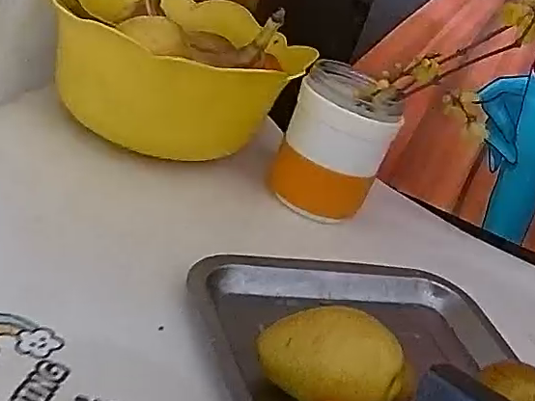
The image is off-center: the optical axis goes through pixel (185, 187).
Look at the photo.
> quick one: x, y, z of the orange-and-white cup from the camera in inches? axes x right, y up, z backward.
[4.3, 1.6, -19.8]
